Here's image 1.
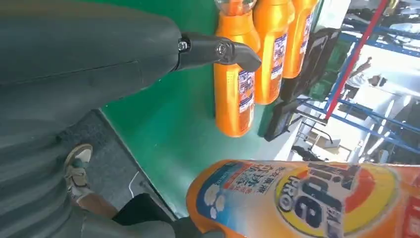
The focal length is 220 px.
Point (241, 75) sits 359 mm from the camera.
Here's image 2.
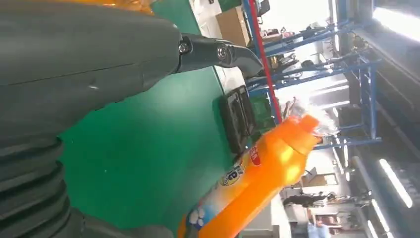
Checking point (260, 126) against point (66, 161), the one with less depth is point (66, 161).
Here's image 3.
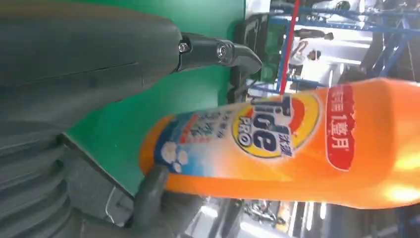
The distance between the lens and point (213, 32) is 638 mm.
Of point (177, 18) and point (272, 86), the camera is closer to point (177, 18).
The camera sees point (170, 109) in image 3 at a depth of 514 mm.
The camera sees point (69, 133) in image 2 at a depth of 287 mm.
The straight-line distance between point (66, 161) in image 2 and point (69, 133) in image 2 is 36 mm.
